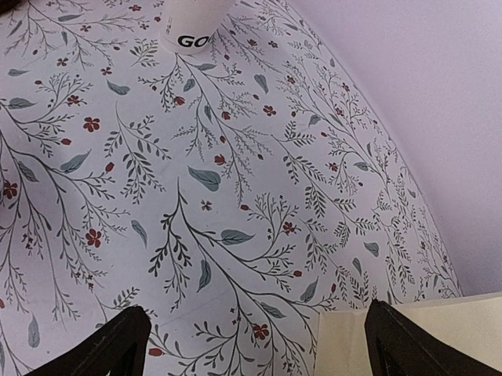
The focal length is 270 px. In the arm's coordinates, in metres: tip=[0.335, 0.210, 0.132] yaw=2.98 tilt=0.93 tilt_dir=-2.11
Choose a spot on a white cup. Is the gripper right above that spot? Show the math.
White cup: pixel (190, 19)
Where the gripper would land: (186, 307)
Offset right in the image ≈ -0.036 m
Offset up in the image ≈ 0.266 m
Image right, in the arm's axes = (cos(yaw), sin(yaw)) = (cos(2.98), sin(2.98)) = (-0.987, 0.161)
Image up, in the arm's axes = (-sin(yaw), cos(yaw)) = (-0.161, -0.987)
Move = offset right × image right + offset up × image up = -0.036 × (-0.987, 0.161) + 0.266 × (-0.161, -0.987) = (-0.007, -0.268) m
Goal = tip + move = (0.335, 0.210) + (-0.007, -0.268) = (0.328, -0.058) m
Length of the move = √((-0.007)² + (-0.268)²) = 0.268 m
Lined up (within 0.02 m)? 0.268 ≥ 0.02, so no
